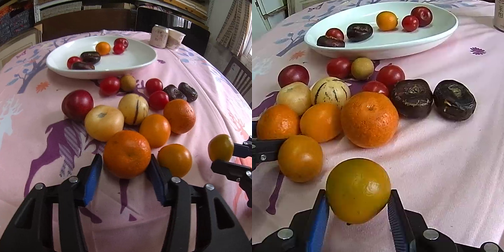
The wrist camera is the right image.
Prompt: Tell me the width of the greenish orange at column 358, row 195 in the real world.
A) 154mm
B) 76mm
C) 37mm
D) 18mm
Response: C

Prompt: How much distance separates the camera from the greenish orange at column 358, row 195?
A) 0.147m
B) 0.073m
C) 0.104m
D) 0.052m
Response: C

